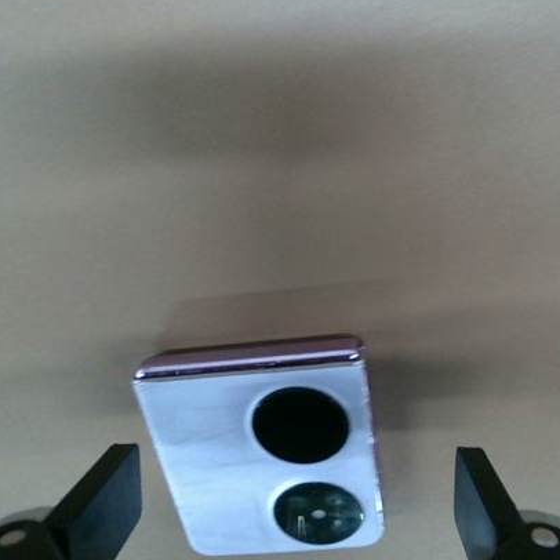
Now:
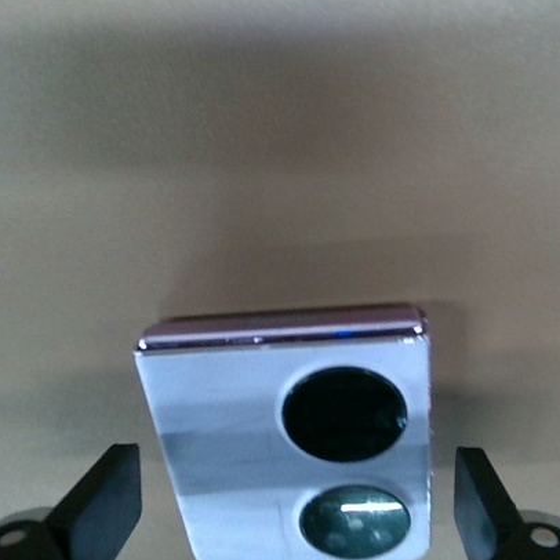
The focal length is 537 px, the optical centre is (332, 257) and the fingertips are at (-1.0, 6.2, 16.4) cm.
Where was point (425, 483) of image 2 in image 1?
[372, 480]
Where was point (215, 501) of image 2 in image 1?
[204, 498]
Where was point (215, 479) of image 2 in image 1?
[203, 480]
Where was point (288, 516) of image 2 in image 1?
[264, 509]
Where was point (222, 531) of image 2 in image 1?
[212, 523]
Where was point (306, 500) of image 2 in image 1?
[277, 495]
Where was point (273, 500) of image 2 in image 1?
[250, 496]
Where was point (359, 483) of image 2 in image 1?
[317, 481]
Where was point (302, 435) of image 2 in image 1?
[269, 442]
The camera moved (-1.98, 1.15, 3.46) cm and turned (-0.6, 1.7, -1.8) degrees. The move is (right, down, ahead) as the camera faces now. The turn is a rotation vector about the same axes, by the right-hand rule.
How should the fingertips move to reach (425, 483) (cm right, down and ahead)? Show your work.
Same point in image 1: (372, 480)
Lens distortion: small
Without the rotation = (372, 480) rotated by (0.6, -1.7, 1.8) degrees = (349, 474)
Disparity in x = 349 - 425 = -76 px
Pixels from centre = 349 - 332 = 17 px
Depth = (focal length * move right - pixels from centre * move ahead) / disparity = (537 * (-1.98) - 17 * 3.46) / (-76) = (-1063.26 - 58.82) / (-76) = -1122.08 / (-76) = 14.8 cm
Right of the camera = (x - centre x) * depth / focal length = (425 - 332) * 14.8 / 537 = 2.6 cm
Down from the camera = (y - centre y) * depth / focal length = (483 - 257) * 14.8 / 537 = 6.2 cm
Offset = (right, down, depth) - fingertips = (2.6, 6.2, 14.8) - (-1.0, 6.2, 16.4) = (3.6, 0.0, -1.6) cm
Between the fingers? maybe
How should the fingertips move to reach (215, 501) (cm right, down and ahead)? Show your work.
Same point in image 1: (204, 498)
Lens distortion: small
Without the rotation = (204, 498) rotated by (0.6, -1.7, 1.8) degrees = (180, 489)
Disparity in x = 180 - 215 = -35 px
Pixels from centre = 180 - 332 = -152 px
Depth = (focal length * move right - pixels from centre * move ahead) / disparity = (537 * (-1.98) - (-152) * 3.46) / (-35) = (-1063.26 - (-525.92)) / (-35) = -537.34 / (-35) = 15.4 cm
Right of the camera = (x - centre x) * depth / focal length = (215 - 332) * 15.4 / 537 = -3.4 cm
Down from the camera = (y - centre y) * depth / focal length = (501 - 257) * 15.4 / 537 = 7.0 cm
Offset = (right, down, depth) - fingertips = (-3.4, 7.0, 15.4) - (-1.0, 6.2, 16.4) = (-2.4, 0.8, -1.0) cm
Between the fingers? maybe
